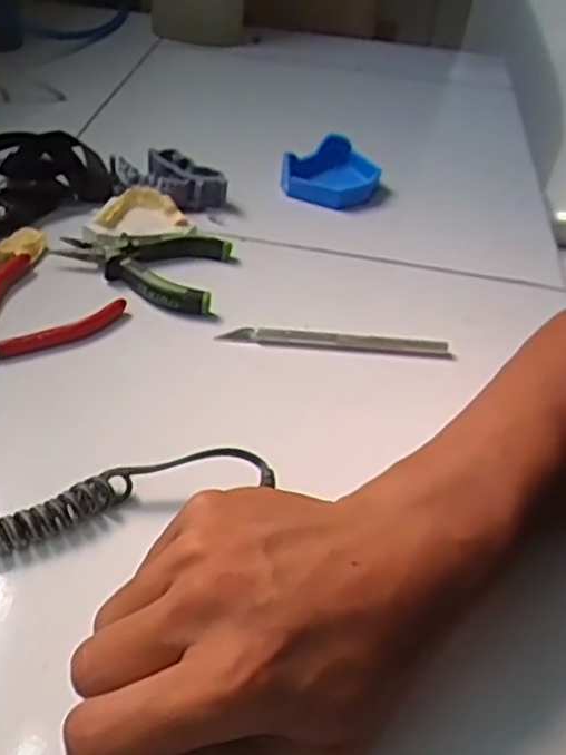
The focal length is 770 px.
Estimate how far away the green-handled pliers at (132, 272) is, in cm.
51.8
